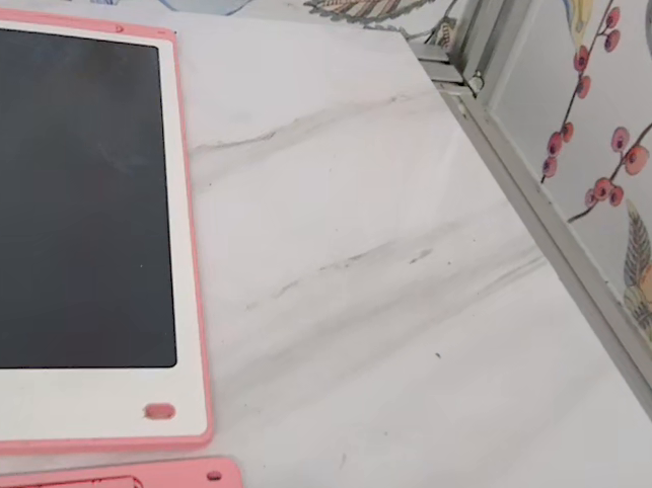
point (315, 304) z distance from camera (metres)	0.298
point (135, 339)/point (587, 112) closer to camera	point (135, 339)
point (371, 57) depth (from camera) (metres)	0.492
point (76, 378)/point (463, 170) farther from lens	point (463, 170)
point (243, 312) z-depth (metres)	0.282
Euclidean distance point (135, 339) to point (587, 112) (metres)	0.348
